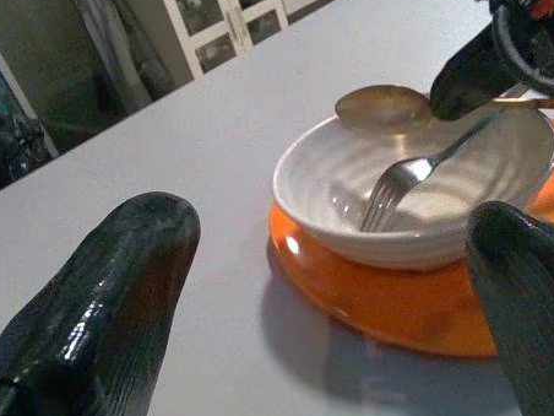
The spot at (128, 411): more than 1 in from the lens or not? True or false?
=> true
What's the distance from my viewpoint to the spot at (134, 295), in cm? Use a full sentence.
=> From where the picture was taken, the spot at (134, 295) is about 7.2 cm away.
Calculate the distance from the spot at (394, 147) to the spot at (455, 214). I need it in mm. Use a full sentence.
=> Taking depth into account, the spot at (394, 147) and the spot at (455, 214) are 64 mm apart.
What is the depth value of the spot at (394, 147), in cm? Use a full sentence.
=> From the viewpoint of this photo, the spot at (394, 147) is 32.4 cm away.
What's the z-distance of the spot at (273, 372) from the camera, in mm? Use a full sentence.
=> In camera coordinates, the spot at (273, 372) has a depth of 251 mm.
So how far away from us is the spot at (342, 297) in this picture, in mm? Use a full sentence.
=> The spot at (342, 297) lies at roughly 268 mm from the camera.
